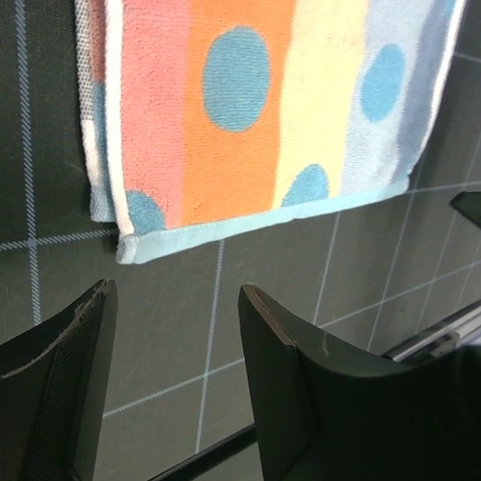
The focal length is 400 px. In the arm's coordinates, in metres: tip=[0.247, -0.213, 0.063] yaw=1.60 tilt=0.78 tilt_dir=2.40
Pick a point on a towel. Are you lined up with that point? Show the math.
Towel: pixel (237, 116)
Spot straight below the gripper: (127, 258)
Offset right in the picture: about 0.063 m
Offset up in the picture: about 0.061 m
Picture right, in the arm's axes = (cos(yaw), sin(yaw)) = (cos(1.60), sin(1.60)) = (-0.029, 1.000)
Picture up, in the arm's axes = (-sin(yaw), cos(yaw)) = (-1.000, -0.029)
Move = offset right * picture right + offset up * picture up = 0.063 * (-0.029, 1.000) + 0.061 * (-1.000, -0.029) = (-0.063, 0.061) m
New position = tip + move = (0.247, -0.213) + (-0.063, 0.061) = (0.184, -0.152) m
Length of the move = sqrt((-0.063)^2 + 0.061^2) = 0.088 m
Lined up (within 0.02 m)? 0.088 >= 0.02, so no
